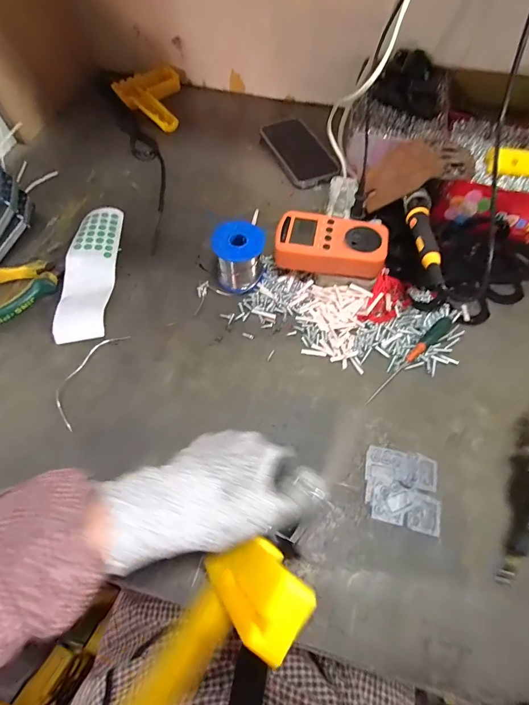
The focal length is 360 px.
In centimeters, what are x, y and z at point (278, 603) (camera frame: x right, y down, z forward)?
(0.8, 14.6, 20.8)

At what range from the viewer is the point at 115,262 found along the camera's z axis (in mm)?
472

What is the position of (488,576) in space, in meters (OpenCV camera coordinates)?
(0.194, 0.194, 0.310)

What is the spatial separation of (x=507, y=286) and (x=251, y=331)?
33.4 cm

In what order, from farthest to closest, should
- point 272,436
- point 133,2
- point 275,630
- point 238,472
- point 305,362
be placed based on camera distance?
point 133,2
point 305,362
point 272,436
point 238,472
point 275,630

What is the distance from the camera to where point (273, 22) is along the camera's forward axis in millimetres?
583

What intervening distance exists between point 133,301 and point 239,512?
302 millimetres

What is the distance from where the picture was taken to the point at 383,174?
0.468m

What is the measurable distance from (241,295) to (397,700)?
511 mm

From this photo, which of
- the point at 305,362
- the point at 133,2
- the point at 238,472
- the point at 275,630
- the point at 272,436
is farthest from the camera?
the point at 133,2

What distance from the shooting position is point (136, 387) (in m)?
0.389

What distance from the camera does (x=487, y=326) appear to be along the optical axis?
16.91 inches

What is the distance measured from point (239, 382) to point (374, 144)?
0.377 meters

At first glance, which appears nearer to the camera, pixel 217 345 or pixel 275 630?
pixel 275 630

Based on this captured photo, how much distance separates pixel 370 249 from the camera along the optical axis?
0.409m

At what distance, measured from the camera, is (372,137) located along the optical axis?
492 millimetres

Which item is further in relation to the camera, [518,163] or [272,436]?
[518,163]

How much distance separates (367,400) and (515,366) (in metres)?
0.177

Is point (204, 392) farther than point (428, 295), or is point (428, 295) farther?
point (428, 295)

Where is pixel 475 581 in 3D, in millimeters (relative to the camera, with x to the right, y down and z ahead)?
(181, 198, 309)

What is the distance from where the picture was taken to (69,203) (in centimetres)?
53.0

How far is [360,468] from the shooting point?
35.6 centimetres

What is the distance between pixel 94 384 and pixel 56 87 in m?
0.580
